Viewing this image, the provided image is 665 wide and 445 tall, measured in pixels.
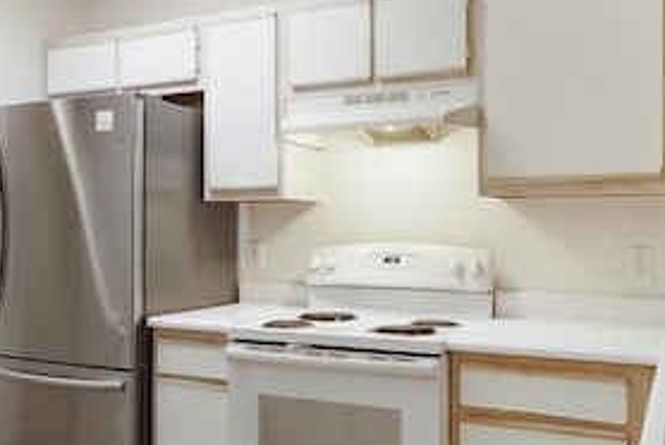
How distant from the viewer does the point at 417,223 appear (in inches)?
118

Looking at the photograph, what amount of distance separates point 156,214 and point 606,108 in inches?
67.1

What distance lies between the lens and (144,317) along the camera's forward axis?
9.19 feet

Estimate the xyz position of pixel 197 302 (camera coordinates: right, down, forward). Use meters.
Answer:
(-0.58, 0.35, 3.10)

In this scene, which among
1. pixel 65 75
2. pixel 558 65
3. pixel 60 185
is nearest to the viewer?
pixel 558 65

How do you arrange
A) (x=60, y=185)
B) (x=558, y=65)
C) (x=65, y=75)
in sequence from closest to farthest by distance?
(x=558, y=65) → (x=60, y=185) → (x=65, y=75)

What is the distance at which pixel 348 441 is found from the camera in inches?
92.6

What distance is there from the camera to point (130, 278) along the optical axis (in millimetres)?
2771

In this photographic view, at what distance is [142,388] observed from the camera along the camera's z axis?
2.80m

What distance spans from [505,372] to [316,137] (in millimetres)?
1297

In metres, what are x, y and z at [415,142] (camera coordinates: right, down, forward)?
(0.34, -0.33, 2.98)

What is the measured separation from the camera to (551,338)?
2.27 metres

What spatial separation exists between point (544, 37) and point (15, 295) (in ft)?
7.57

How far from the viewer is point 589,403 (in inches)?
81.8

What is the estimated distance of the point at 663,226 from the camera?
2.57m

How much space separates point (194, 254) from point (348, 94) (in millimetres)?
964

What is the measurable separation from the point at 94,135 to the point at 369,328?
1.32m

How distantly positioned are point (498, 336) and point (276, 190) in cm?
111

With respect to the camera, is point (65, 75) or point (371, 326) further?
point (65, 75)

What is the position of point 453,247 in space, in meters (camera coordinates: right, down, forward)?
(0.48, 0.10, 2.87)

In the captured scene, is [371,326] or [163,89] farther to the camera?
[163,89]

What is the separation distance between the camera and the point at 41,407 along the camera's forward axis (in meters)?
2.93

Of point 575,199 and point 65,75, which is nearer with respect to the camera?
point 575,199
